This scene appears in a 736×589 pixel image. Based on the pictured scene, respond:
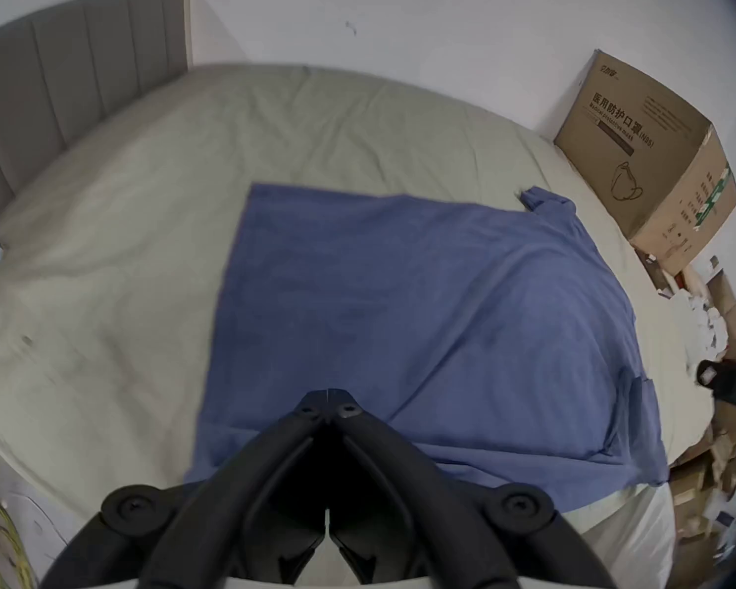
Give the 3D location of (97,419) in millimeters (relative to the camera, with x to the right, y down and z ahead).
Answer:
(-208, 107, 137)

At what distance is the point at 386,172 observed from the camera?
406 mm

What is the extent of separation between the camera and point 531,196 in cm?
47.9

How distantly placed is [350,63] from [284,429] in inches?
42.55

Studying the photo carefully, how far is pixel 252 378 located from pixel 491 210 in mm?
412

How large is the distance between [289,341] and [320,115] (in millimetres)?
478

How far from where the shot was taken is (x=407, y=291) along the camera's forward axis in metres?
0.287

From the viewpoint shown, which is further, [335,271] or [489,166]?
[489,166]

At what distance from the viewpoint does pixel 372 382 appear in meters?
0.224

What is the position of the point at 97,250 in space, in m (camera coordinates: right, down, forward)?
(-0.304, -0.046, 0.214)

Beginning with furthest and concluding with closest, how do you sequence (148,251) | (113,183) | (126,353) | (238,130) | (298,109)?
(298,109) > (238,130) > (113,183) > (148,251) > (126,353)

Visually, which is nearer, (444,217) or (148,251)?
(148,251)

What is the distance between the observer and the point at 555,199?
1.601 ft

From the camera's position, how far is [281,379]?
0.208 m

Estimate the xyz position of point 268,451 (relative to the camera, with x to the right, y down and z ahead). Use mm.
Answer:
(-26, 45, 68)

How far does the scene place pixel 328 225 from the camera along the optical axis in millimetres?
312

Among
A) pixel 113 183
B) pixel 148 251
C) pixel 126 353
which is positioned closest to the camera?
pixel 126 353

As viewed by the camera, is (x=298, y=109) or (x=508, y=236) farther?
(x=298, y=109)

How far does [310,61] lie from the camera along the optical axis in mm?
744

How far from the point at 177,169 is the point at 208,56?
0.831 metres

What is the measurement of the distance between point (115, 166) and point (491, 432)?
24.19 inches

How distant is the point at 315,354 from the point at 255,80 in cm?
77.1

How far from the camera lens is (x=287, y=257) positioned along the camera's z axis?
27.3 centimetres
